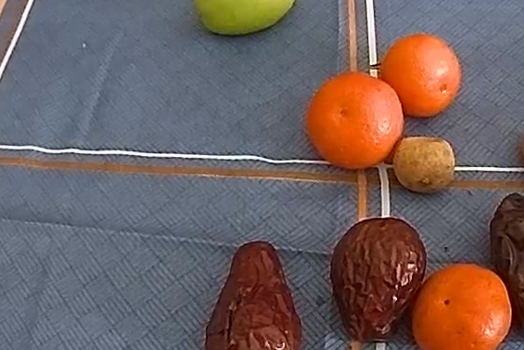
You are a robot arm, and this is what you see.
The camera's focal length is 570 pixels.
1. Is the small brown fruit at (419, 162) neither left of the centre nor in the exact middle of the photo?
yes
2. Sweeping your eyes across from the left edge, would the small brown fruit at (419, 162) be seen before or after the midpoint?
after
